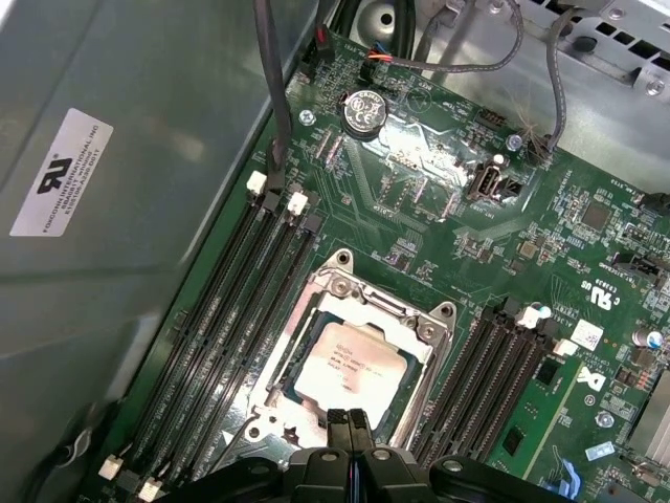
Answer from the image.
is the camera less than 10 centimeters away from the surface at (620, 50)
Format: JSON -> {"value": false}
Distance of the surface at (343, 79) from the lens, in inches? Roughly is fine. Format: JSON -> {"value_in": 8}
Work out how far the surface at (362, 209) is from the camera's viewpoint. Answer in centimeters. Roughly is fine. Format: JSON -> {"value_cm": 20}
